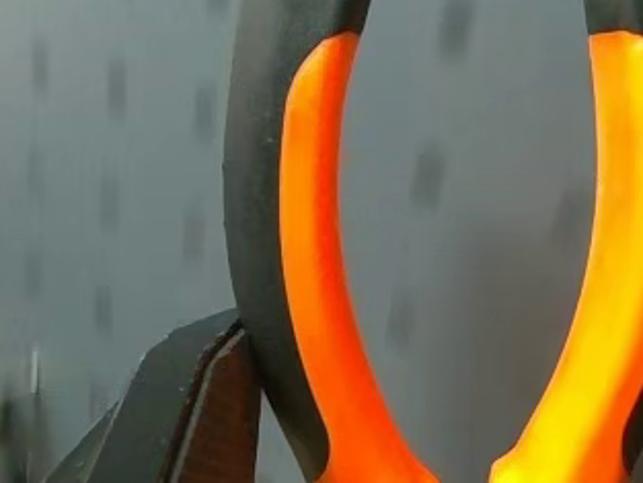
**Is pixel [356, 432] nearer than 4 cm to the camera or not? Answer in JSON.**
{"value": false}

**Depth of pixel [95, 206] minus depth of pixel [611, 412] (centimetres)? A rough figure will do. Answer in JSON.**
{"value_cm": 10}

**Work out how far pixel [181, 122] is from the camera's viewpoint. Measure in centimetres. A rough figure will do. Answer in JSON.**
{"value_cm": 16}

